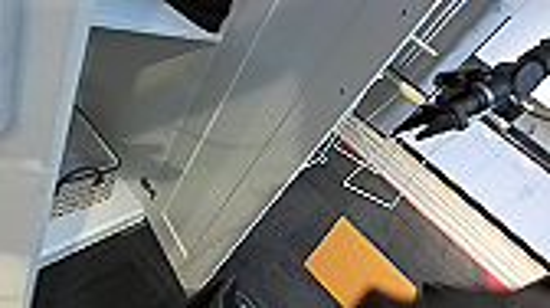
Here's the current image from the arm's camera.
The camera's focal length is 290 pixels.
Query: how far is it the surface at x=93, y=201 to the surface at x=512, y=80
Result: 1.23 m.
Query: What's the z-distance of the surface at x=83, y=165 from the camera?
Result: 1.02 m.
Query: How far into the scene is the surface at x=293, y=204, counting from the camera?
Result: 1.73 m.
